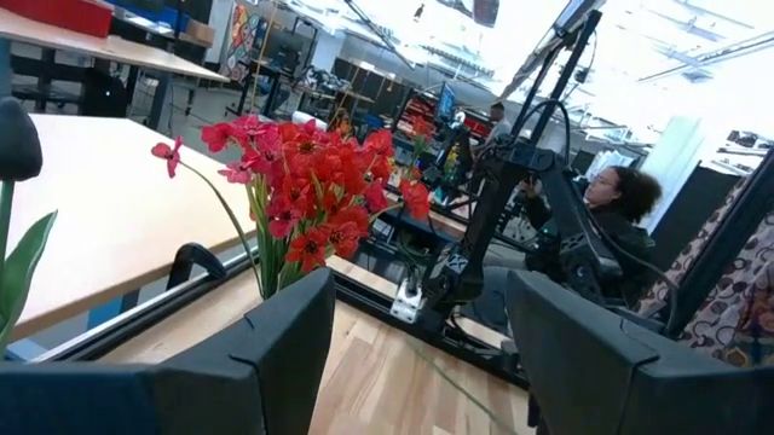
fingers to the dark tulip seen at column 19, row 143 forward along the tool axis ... 11 cm
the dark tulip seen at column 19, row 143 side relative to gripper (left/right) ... left
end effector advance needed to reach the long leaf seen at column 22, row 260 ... 10 cm
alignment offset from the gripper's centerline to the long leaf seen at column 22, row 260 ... left 22 cm; down 4 cm
